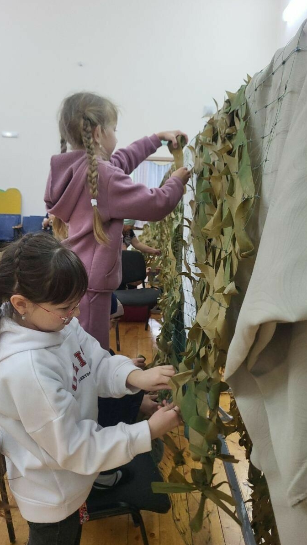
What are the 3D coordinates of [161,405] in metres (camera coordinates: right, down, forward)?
(0.02, 0.31, 0.88)

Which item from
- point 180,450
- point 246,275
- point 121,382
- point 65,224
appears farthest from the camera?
point 65,224

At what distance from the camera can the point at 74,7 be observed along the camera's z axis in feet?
14.8

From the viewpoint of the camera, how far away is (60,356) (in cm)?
80

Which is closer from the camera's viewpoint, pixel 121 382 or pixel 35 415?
pixel 35 415

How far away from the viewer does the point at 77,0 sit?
4.48 meters

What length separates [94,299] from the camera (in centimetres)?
116

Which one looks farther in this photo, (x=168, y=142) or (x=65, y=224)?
(x=65, y=224)

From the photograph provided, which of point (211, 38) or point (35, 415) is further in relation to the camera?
point (211, 38)

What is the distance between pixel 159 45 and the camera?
180 inches

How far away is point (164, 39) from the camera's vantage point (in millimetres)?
4561

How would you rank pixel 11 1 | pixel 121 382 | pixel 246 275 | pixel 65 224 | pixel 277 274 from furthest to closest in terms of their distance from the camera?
pixel 11 1 → pixel 65 224 → pixel 121 382 → pixel 246 275 → pixel 277 274

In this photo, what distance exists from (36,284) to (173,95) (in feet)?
14.9

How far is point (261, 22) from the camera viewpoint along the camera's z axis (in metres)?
4.50

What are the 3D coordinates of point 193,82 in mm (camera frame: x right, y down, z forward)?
(492, -2335, 4652)

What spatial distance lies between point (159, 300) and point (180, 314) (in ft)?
1.46

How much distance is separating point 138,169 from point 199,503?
459 centimetres

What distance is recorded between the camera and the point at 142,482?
1.07 m

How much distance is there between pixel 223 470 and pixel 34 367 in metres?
1.00

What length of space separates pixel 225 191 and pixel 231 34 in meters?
4.91

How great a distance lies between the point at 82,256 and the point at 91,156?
0.97 feet

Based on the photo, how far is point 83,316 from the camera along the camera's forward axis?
117 centimetres

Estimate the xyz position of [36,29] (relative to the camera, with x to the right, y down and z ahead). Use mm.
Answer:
(-1407, -2929, 4576)
